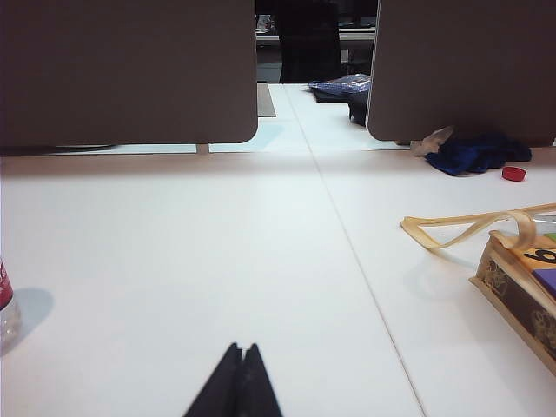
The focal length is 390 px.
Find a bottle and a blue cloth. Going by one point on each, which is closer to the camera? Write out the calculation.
Bottle: pixel (10, 316), depth: about 30.8 cm
Blue cloth: pixel (481, 152), depth: about 66.2 cm
Depths: 30.8 < 66.2
Closer: bottle
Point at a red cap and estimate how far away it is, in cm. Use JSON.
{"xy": [510, 173], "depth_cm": 63.9}
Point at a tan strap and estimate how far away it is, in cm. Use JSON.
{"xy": [412, 225], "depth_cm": 49.5}
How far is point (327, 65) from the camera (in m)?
2.69
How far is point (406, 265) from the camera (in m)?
0.42
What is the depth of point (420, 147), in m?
0.73
